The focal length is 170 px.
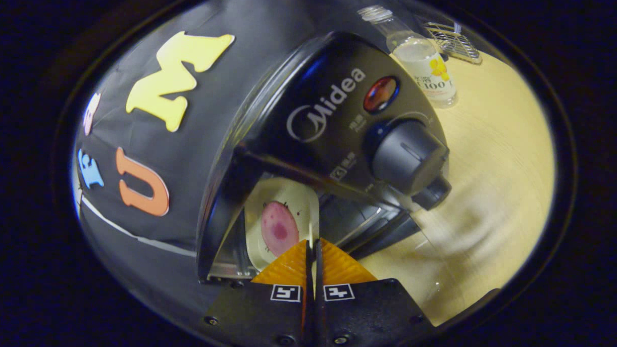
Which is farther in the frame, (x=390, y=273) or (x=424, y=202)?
(x=390, y=273)

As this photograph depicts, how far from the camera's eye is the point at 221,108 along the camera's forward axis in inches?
14.46

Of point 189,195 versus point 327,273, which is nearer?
point 327,273

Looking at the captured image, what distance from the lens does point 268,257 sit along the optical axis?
199 millimetres

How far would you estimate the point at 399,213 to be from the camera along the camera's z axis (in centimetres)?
15.1

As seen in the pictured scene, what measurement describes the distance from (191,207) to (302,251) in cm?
54.5

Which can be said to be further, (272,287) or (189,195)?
(189,195)

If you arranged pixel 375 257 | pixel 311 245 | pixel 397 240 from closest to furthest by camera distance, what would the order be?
pixel 311 245 < pixel 397 240 < pixel 375 257

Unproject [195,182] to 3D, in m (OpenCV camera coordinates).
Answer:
(-0.370, 0.029, 0.438)

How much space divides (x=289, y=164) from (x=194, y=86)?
463mm

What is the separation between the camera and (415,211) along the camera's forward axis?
0.547ft

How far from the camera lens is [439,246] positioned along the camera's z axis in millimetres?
125

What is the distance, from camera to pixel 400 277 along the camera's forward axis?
14.4 centimetres

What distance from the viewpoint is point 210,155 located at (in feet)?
1.389

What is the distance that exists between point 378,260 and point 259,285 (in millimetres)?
184

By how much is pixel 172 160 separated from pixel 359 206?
0.538 meters

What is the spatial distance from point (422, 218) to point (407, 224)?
33mm

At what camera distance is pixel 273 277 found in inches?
3.15

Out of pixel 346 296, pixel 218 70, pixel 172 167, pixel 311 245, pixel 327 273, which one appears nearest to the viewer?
pixel 346 296

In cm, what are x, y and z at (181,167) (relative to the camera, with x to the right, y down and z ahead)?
(-40.3, -2.5, 40.2)

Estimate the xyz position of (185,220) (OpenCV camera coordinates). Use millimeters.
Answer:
(-473, 201, 465)

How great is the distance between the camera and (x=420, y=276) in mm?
124

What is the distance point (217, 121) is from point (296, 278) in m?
0.457
